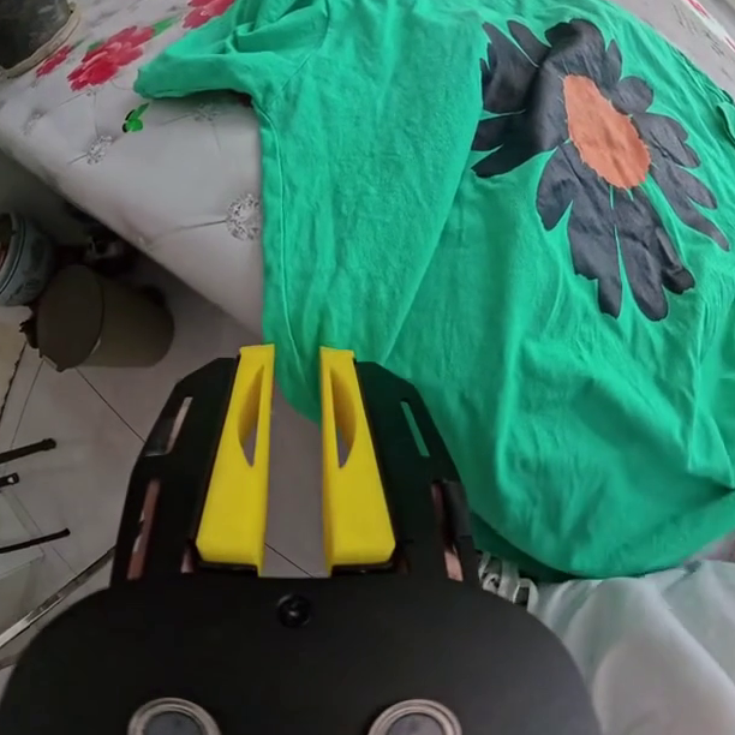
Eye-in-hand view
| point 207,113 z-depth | 0.227 m. |
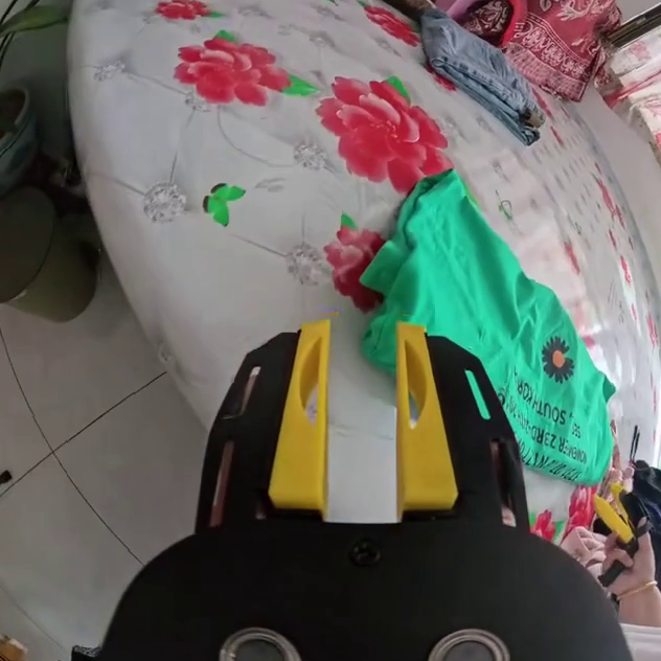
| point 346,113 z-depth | 0.319 m. |
